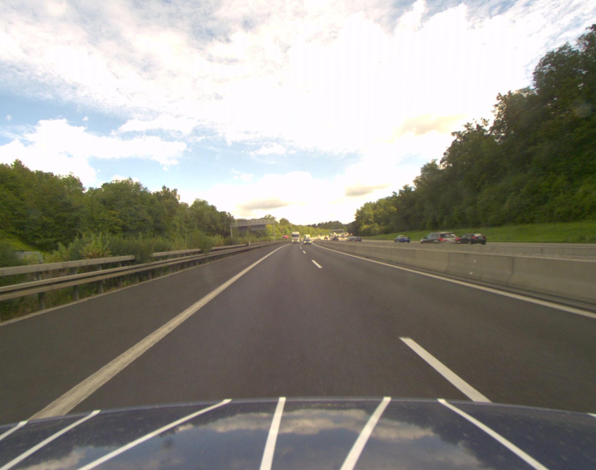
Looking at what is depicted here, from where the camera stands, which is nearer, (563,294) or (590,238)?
(563,294)

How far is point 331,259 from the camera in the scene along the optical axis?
23.9 meters

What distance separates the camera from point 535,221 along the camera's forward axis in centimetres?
5816

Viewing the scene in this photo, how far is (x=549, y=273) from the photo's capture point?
7884 millimetres

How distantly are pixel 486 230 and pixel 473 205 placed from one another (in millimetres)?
21751

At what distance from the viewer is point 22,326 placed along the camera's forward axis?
6592 mm

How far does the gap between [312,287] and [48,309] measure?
7.93 metres

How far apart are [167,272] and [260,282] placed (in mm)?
8542

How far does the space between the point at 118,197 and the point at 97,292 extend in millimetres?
46983

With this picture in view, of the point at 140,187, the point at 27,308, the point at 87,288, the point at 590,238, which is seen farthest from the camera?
the point at 140,187

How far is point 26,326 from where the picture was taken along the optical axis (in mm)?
6252

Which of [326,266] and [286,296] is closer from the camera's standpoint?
[286,296]

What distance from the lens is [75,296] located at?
30.6 ft

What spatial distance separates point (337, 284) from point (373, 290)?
165 cm

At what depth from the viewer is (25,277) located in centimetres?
738

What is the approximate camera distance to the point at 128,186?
55.6 metres

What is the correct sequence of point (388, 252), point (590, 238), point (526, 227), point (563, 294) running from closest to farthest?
1. point (563, 294)
2. point (388, 252)
3. point (590, 238)
4. point (526, 227)

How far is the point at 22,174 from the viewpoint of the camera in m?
38.0

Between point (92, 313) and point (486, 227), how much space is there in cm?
6835

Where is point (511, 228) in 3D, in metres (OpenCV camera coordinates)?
(35.00, -0.91, 53.20)

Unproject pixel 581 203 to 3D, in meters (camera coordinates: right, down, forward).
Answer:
(41.75, -4.54, 48.30)

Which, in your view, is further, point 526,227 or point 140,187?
point 140,187

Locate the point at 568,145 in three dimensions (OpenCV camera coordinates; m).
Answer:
(48.86, -16.09, 59.46)
